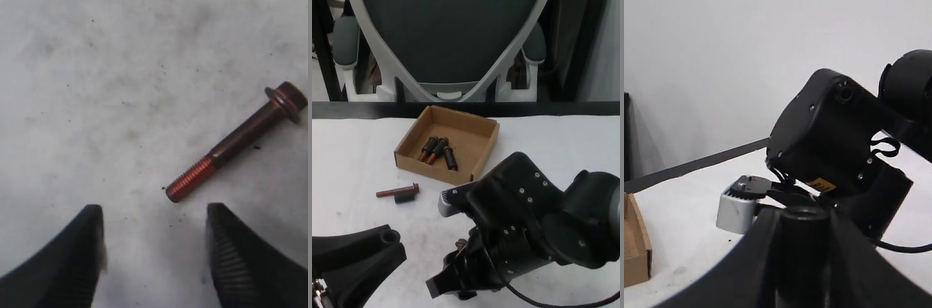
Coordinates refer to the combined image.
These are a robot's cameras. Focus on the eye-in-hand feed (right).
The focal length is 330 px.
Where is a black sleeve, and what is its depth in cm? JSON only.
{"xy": [801, 268], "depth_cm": 10.4}
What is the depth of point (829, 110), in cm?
22.3
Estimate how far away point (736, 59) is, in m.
1.013
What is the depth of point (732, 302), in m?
0.064
